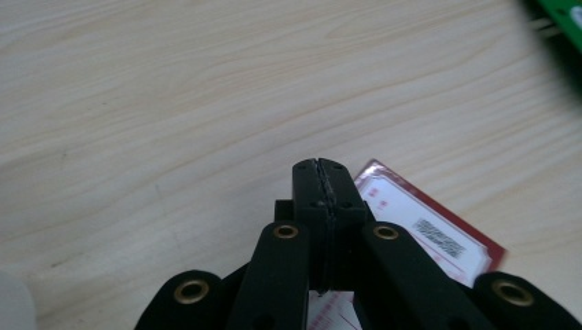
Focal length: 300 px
From the camera, how far is the spot at (418, 179), in metres? Reply in plain English.
From the viewpoint of this photo, the spot at (418, 179) is 0.149 m away.
From the camera, how far is the spot at (515, 55), in metres? Reply in plain English.
The z-distance from the camera to the spot at (515, 55) is 0.191 m.
Order the red-and-white card at (424, 230) and the spot at (420, 22) by distance to the camera: which is closest? Reply in plain English.
Out of the red-and-white card at (424, 230) and the spot at (420, 22), closest to the camera is the red-and-white card at (424, 230).
what is distance of the spot at (100, 200) to the camera
(in metres) Reply in plain English.
The scene depth at the spot at (100, 200) is 0.141 m.
